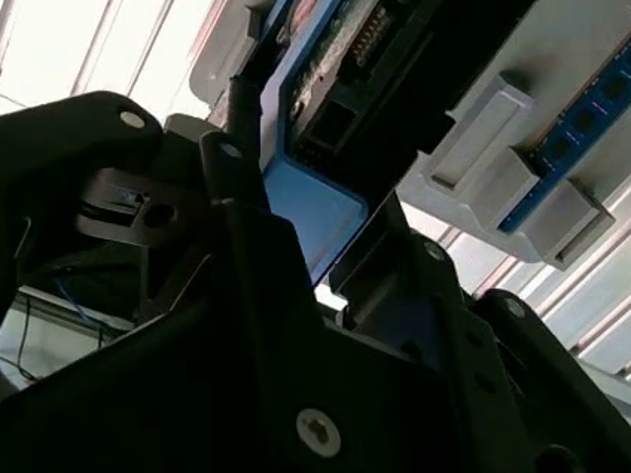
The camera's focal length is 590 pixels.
Along the viewing axis, point x=566, y=147 lies beyond point x=439, y=292 by 15 centimetres.
A string stretched from point x=566, y=147 to point x=293, y=265 would measure 21 centimetres.
Going straight from point x=533, y=409 to point x=615, y=46 covers 21 centimetres.
Comparing point x=533, y=409 and point x=615, y=46, the more distant object is point x=615, y=46.
Point x=515, y=81 is at a depth of 26 centimetres.
The vector from point x=515, y=81 to point x=439, y=292 has a length of 18 centimetres.
